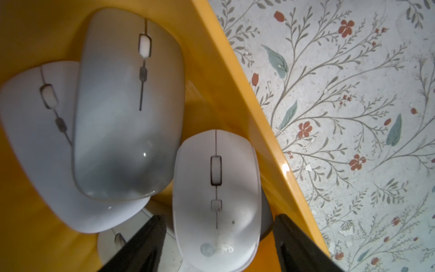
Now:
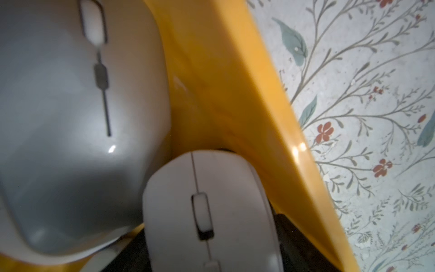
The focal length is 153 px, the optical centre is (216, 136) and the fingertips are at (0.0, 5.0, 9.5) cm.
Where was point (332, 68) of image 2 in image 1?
[308, 80]
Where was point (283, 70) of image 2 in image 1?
[270, 81]
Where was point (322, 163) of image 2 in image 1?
[304, 154]
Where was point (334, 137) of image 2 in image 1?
[313, 134]
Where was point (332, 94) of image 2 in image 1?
[309, 100]
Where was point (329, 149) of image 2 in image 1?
[309, 144]
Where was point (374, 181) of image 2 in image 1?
[351, 174]
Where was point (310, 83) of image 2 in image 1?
[291, 91]
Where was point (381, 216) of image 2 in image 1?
[361, 206]
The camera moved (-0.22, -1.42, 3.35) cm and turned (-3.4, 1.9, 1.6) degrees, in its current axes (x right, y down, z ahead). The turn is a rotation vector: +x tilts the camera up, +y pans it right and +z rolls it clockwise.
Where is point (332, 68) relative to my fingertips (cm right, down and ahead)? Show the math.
Match in image 1: (308, 80)
Lens distortion: small
With the camera's turn undone = (308, 80) rotated by (3.4, -1.9, -1.6) degrees = (302, 68)
Shift in x = 302 − 332 = -30 px
Pixels from centre = 302 − 216 = 86 px
Depth = (focal length × move right − pixels from centre × move ahead) ÷ shift = (153 × (-0.22) − 86 × 3.35) ÷ (-30) = (-33.66 − 288.1) ÷ (-30) = -321.76 ÷ (-30) = 10.7 cm
Right of the camera ≈ 8.1 cm
Down from the camera ≈ -4.5 cm
From the fingertips = (right, down, depth) − fingertips = (8.1, -4.5, 10.7) − (0.0, 5.0, 9.5) = (8.1, -9.5, 1.2) cm
Between the fingers? no
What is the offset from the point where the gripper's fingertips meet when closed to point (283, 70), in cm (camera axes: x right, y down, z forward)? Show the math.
Match in image 1: (270, 81)
Lens distortion: small
With the camera's turn undone = (270, 81) rotated by (3.4, -1.9, -1.6) degrees = (264, 70)
Shift in x = 264 − 283 = -19 px
Pixels from centre = 264 − 216 = 48 px
Depth = (focal length × move right − pixels from centre × move ahead) ÷ shift = (153 × (-0.22) − 48 × 3.35) ÷ (-19) = (-33.66 − 160.8) ÷ (-19) = -194.46 ÷ (-19) = 10.2 cm
Right of the camera ≈ 4.5 cm
Down from the camera ≈ -4.1 cm
From the fingertips = (right, down, depth) − fingertips = (4.5, -4.1, 10.2) − (0.0, 5.0, 9.5) = (4.5, -9.1, 0.7) cm
Between the fingers? no
